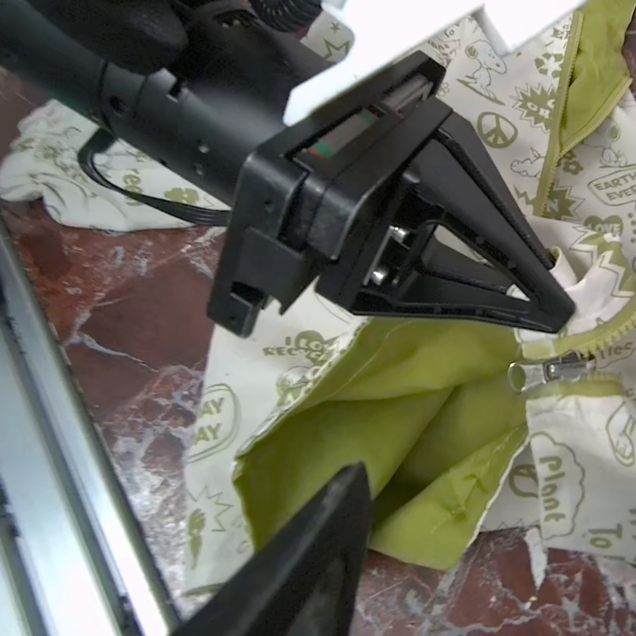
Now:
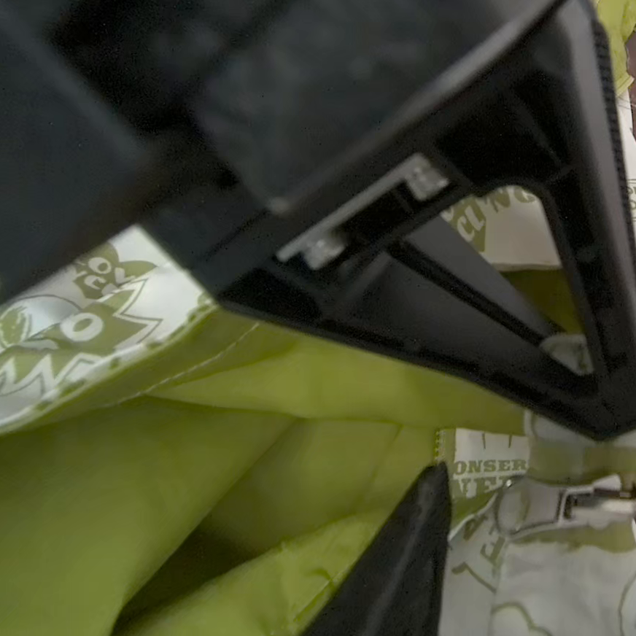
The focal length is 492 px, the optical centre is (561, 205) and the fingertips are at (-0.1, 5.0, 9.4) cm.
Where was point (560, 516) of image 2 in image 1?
[546, 379]
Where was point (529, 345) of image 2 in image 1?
[501, 294]
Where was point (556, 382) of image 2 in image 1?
[517, 307]
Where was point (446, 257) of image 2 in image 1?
[448, 261]
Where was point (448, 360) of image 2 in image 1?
[459, 311]
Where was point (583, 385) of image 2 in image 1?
[531, 305]
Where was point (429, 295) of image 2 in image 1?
[444, 284]
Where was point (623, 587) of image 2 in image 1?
[608, 416]
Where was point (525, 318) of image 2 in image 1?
[497, 282]
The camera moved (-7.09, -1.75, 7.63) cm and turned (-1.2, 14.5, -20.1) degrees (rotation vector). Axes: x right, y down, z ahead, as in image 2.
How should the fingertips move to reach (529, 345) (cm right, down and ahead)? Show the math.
Same point in image 1: (501, 294)
Lens distortion: small
Corrected for the turn = (501, 294) rotated by (1.2, -14.5, 20.1) degrees = (343, 239)
Disparity in x = 343 − 529 = -186 px
Pixels from centre = 343 − 561 = -218 px
Depth = (focal length × move right − pixels from centre × move ahead) / disparity = (492 × (-7.09) − (-218) × 7.63) / (-186) = (-3488.28 − (-1663.34)) / (-186) = -1824.94 / (-186) = 9.8 cm
Right of the camera ≈ -0.6 cm
Down from the camera ≈ 2.6 cm
Offset = (right, down, depth) − fingertips = (-0.6, 2.6, 9.8) − (-0.1, 5.0, 9.4) = (-0.5, -2.4, 0.4) cm
Between the fingers? no
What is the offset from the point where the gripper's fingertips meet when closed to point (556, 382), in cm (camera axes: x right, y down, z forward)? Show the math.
Same point in image 1: (517, 307)
Lens distortion: small
Corrected for the turn = (517, 307) rotated by (1.2, -14.5, 20.1) degrees = (355, 258)
Disparity in x = 355 − 556 = -201 px
Pixels from centre = 355 − 561 = -206 px
Depth = (focal length × move right − pixels from centre × move ahead) / disparity = (492 × (-7.09) − (-206) × 7.63) / (-201) = (-3488.28 − (-1571.78)) / (-201) = -1916.5 / (-201) = 9.5 cm
Right of the camera ≈ -0.1 cm
Down from the camera ≈ 3.2 cm
Offset = (right, down, depth) − fingertips = (-0.1, 3.2, 9.5) − (-0.1, 5.0, 9.4) = (0.0, -1.8, 0.1) cm
Between the fingers? maybe
